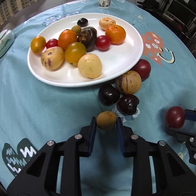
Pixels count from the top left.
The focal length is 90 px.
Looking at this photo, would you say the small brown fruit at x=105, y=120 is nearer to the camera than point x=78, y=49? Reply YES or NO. YES
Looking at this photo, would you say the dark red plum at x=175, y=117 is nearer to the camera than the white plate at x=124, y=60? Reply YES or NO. YES
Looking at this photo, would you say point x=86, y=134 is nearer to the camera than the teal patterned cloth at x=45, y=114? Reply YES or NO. YES
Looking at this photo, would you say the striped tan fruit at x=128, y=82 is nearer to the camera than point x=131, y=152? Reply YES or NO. NO
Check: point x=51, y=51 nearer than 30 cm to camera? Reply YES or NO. YES
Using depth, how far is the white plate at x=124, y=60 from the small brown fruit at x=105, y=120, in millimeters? 118
